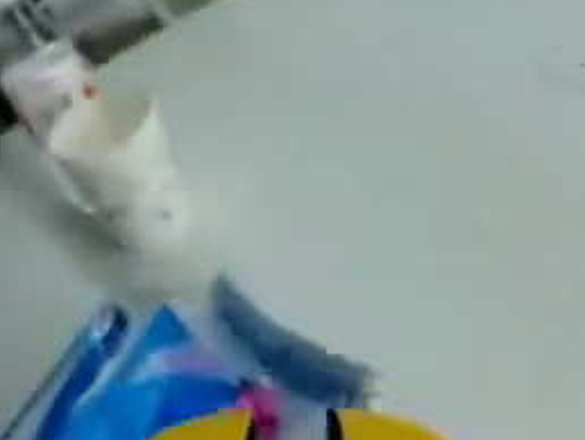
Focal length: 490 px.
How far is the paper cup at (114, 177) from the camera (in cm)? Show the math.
Real size ≈ 5.3 cm
Opposite edges: (80, 191), (171, 155)
Size in the image = sqrt((171 - 80)^2 + (191 - 155)^2) = 98 px
Distance from the camera = focal length * real size / size in the image = 490 * 5.3 / 98 = 26.5 cm
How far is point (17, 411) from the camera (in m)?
0.217
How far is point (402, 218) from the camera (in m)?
0.257
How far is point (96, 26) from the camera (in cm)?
146.8
